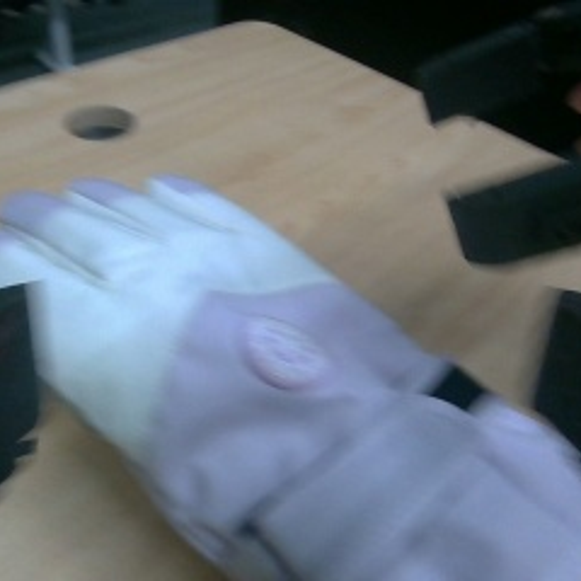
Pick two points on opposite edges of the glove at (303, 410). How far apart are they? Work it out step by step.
Actual size: about 9.9 cm
Opposite edges: (203, 551), (376, 311)
Apparent size = sqrt((376 - 203)^2 + (551 - 311)^2) = 296 px
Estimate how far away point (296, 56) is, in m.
0.49
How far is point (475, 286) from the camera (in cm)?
29.8
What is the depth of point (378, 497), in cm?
13.3
